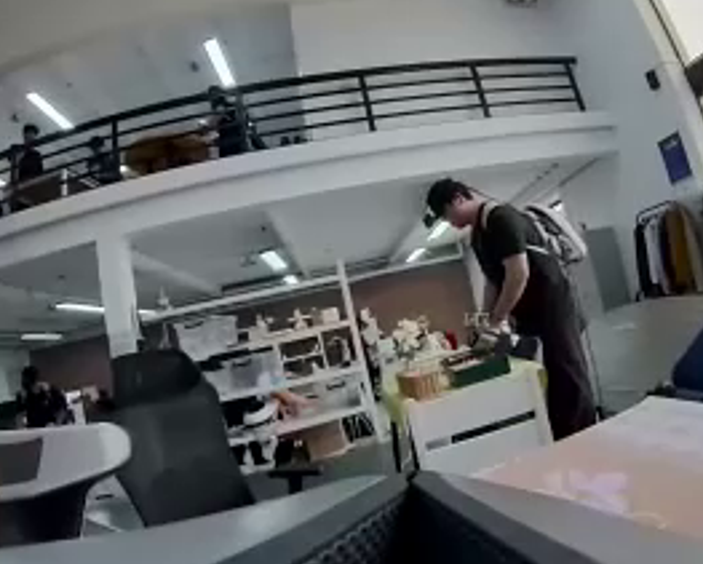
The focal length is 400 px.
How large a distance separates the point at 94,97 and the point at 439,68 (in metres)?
5.778

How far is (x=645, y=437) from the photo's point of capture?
590 mm

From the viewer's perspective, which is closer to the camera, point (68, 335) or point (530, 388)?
point (530, 388)

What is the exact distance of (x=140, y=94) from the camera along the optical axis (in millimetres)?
6302

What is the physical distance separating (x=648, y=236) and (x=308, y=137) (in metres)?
3.515

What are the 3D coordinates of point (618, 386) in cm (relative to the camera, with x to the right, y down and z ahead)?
(246.8, 100.0, 319.8)

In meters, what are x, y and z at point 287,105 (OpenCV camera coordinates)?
(-0.715, -1.865, 4.123)

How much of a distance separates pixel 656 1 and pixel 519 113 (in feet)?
6.387

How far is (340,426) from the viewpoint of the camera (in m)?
4.194

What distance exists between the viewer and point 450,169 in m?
3.688

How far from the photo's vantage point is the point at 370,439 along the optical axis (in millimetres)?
4249

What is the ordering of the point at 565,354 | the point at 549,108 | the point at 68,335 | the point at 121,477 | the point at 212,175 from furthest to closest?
1. the point at 68,335
2. the point at 549,108
3. the point at 212,175
4. the point at 565,354
5. the point at 121,477

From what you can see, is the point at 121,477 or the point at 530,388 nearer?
the point at 530,388

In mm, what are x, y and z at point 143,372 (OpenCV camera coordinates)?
(-724, 310, 1337)

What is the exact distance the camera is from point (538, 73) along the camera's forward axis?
4107 millimetres

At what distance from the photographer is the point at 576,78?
13.506 ft

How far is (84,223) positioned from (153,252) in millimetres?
1840

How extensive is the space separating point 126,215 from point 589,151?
4.722m

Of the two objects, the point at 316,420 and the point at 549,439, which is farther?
the point at 316,420

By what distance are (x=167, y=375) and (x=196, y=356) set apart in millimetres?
2362

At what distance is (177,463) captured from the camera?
51.07 inches

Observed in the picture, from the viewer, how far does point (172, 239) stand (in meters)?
5.074

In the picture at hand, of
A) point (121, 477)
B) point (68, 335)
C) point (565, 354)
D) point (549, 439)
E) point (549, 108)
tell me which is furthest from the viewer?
point (68, 335)
